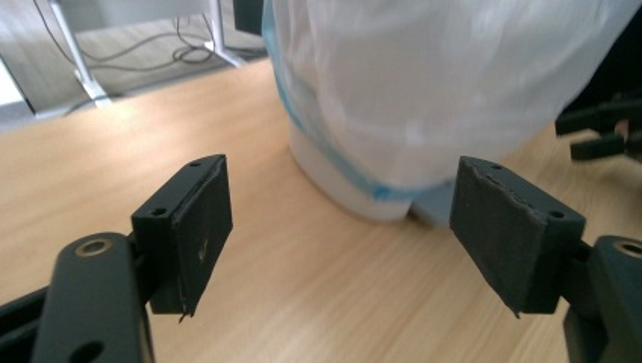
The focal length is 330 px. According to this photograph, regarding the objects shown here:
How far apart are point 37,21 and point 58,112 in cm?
121.5

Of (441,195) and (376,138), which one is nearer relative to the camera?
(376,138)

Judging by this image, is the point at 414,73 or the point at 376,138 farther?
the point at 376,138

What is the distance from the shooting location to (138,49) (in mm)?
1979

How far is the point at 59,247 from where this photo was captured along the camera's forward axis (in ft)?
0.888

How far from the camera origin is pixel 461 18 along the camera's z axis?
16.3cm

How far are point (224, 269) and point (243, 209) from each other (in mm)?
67

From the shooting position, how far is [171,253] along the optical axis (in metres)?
0.072

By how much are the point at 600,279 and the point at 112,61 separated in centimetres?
226.1

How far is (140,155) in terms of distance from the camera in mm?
363

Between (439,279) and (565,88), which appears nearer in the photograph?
(565,88)

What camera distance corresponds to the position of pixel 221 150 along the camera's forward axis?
0.381 meters

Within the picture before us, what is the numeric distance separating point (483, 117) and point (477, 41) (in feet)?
0.164

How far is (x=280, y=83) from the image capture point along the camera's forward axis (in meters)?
0.293

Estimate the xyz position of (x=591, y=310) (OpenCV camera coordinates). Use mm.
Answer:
(53, 25, 64)

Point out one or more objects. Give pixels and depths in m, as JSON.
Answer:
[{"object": "liner", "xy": [423, 83], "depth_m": 0.187}]

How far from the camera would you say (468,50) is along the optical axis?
0.559ft

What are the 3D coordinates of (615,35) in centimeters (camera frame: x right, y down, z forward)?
(17.4, -8.7, 19.3)
